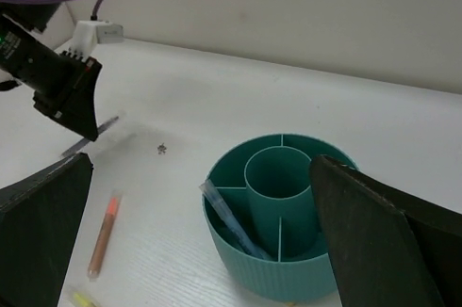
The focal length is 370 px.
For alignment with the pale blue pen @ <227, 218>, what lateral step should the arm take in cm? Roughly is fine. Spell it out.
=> right: three centimetres
